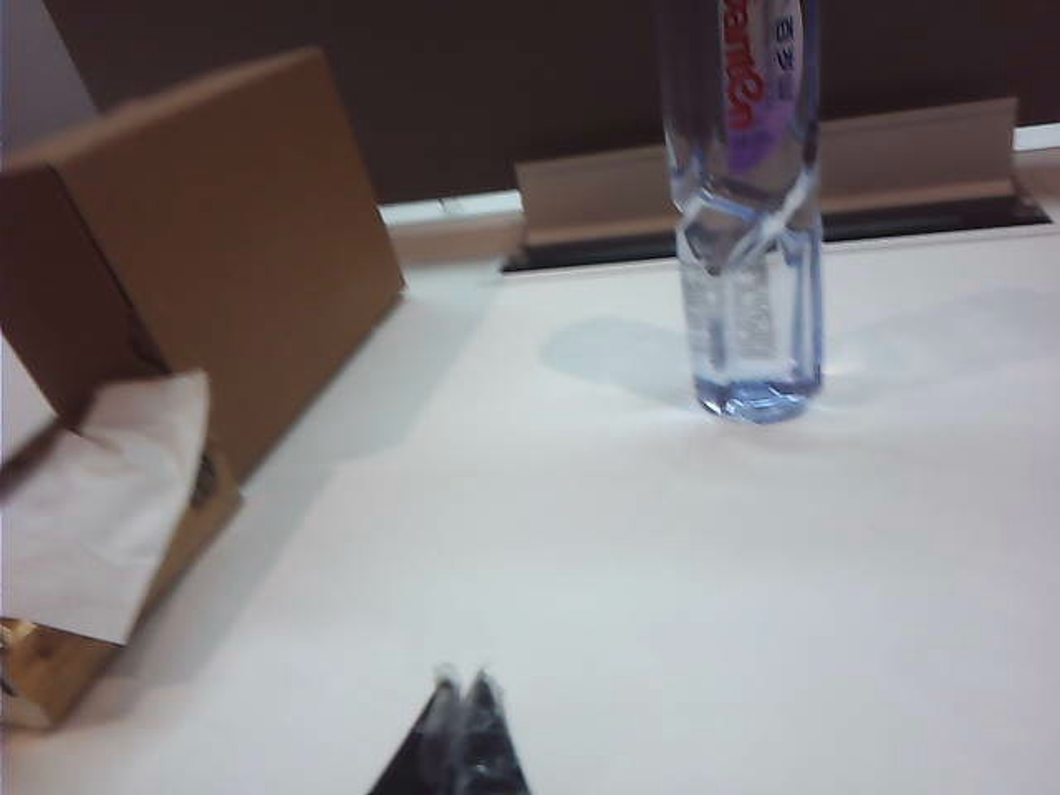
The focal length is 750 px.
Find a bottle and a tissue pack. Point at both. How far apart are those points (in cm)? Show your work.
Bottle: pixel (749, 249), depth ≈ 31.9 cm
Tissue pack: pixel (83, 499), depth ≈ 30.4 cm
Difference in the image plane ≈ 29.1 cm
Depth difference = 31.9 - 30.4 = 1.5 cm
Distance = sqrt(difference in the image plane^2 + depth difference^2) = sqrt(29.1^2 + 1.5^2) = 29.1 cm
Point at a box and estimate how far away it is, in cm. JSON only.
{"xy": [201, 232], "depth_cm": 37.6}
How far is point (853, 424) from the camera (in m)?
0.34
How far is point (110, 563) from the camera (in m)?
0.29
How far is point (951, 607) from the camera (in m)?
0.26
